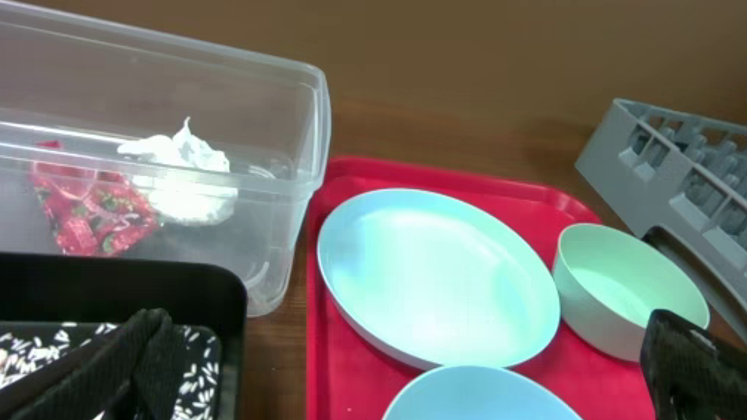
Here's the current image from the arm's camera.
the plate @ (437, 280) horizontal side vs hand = Right.
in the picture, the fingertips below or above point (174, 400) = Above.
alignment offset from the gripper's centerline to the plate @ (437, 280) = 18 millimeters to the right, 169 millimeters down.
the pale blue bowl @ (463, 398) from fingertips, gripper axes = 27 millimeters to the right, 149 millimeters down, 102 millimeters forward.
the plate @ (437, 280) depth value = 369 millimeters.
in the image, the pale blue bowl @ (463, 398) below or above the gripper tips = Below.
